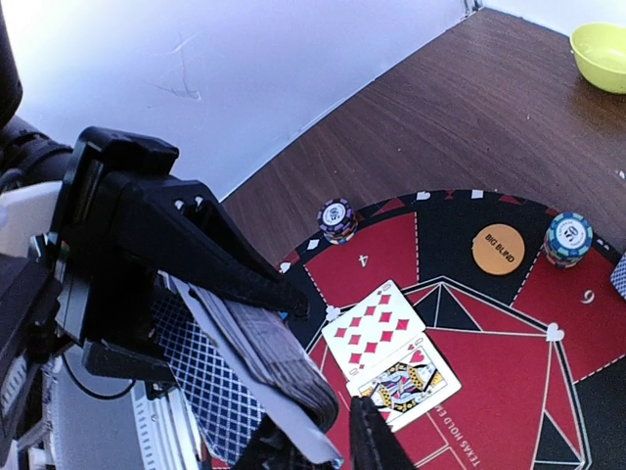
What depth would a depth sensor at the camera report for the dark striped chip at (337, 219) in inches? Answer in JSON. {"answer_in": 13.7}
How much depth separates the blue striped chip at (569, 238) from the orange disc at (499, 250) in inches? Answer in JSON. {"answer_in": 1.9}
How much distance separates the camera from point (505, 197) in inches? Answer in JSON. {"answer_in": 11.3}
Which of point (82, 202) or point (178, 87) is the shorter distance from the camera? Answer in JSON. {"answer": "point (82, 202)"}
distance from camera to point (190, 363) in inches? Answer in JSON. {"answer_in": 4.3}
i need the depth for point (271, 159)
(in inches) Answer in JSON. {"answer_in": 19.6}
